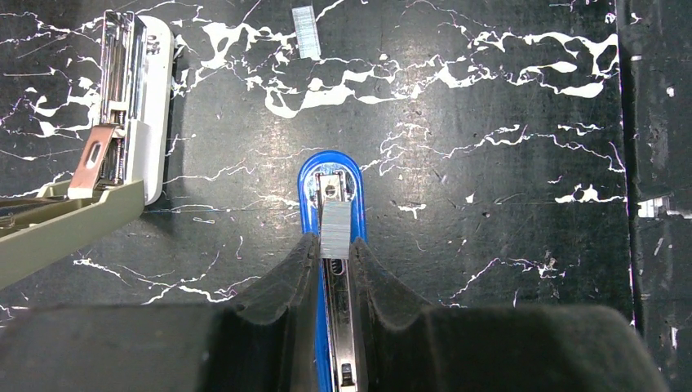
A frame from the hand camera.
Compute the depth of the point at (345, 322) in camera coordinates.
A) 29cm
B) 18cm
B
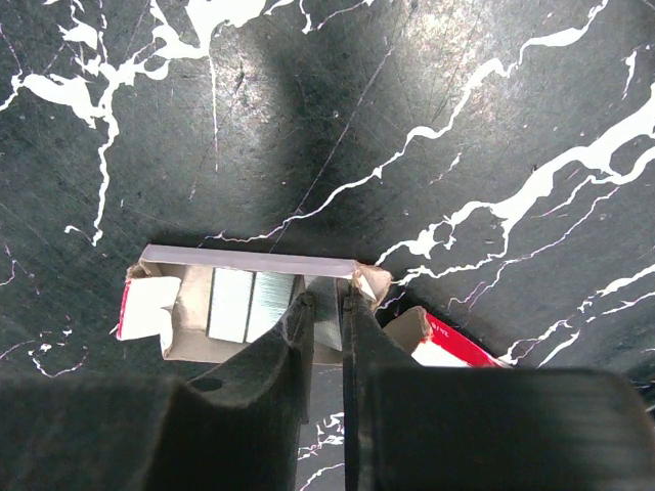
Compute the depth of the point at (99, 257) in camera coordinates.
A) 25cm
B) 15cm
B
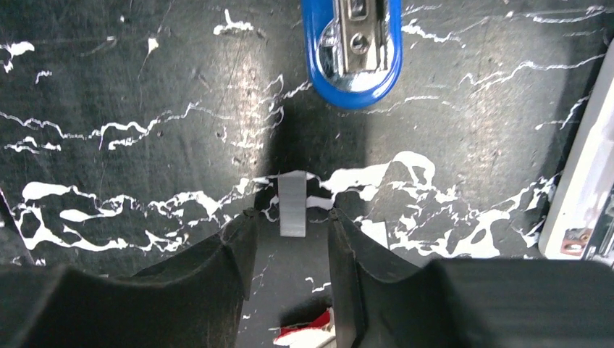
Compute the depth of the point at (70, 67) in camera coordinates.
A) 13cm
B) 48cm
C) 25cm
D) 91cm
A
